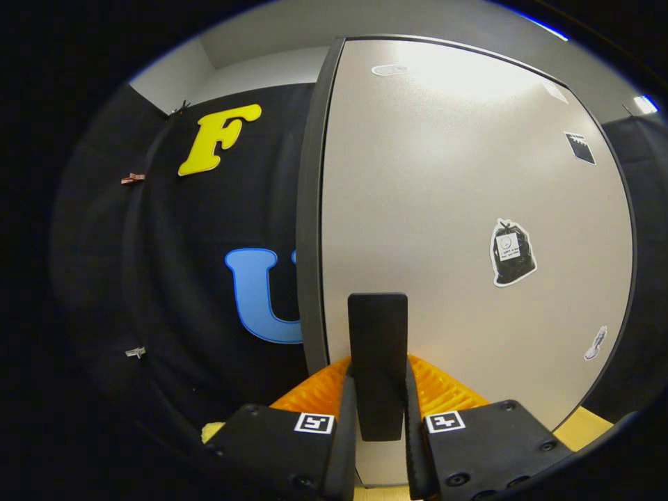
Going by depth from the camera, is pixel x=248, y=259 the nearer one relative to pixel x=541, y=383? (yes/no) no
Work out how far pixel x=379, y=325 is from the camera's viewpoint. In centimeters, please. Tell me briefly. Looks like 10.0 centimetres.
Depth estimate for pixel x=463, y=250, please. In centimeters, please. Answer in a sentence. Its depth is about 12.9 centimetres.
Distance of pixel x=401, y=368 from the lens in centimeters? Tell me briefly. 9.6 centimetres or so.
